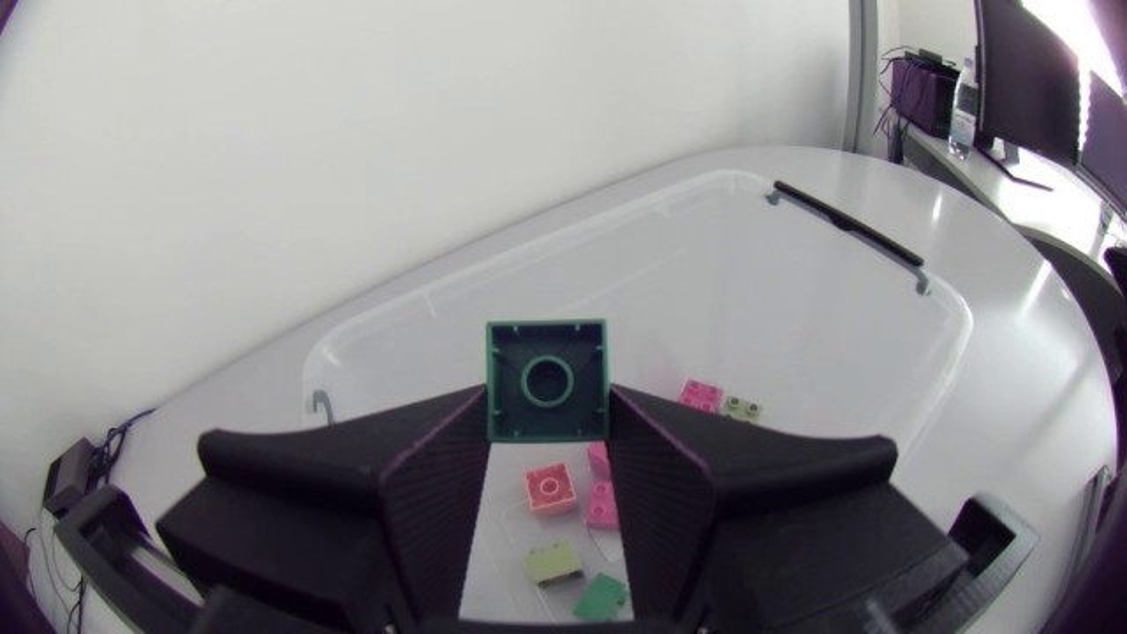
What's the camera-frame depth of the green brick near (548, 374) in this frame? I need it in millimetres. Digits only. 103
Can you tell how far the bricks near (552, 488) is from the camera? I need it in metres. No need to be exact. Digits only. 0.25
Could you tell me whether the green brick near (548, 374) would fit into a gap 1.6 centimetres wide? no
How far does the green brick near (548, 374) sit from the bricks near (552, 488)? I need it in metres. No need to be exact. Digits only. 0.19
